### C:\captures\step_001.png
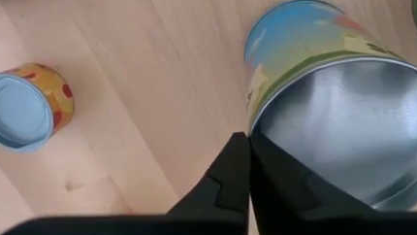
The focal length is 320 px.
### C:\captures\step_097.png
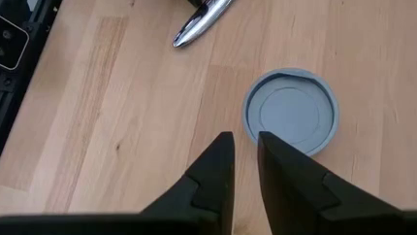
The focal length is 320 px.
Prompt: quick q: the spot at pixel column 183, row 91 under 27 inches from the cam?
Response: Yes.

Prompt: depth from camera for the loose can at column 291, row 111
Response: 8.6 inches.

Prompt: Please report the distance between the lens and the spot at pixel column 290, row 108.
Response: 8.6 inches.

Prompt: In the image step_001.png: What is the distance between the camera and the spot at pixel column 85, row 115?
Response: 10.8 inches.

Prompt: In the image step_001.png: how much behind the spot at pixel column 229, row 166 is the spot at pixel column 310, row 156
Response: 1.5 inches.

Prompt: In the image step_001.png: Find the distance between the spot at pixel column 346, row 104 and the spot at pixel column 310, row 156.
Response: 0.9 inches.

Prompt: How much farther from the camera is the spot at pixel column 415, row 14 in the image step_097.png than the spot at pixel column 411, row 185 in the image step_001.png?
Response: 4.9 inches.

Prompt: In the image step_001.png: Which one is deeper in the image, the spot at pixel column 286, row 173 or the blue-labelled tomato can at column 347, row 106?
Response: The blue-labelled tomato can at column 347, row 106.

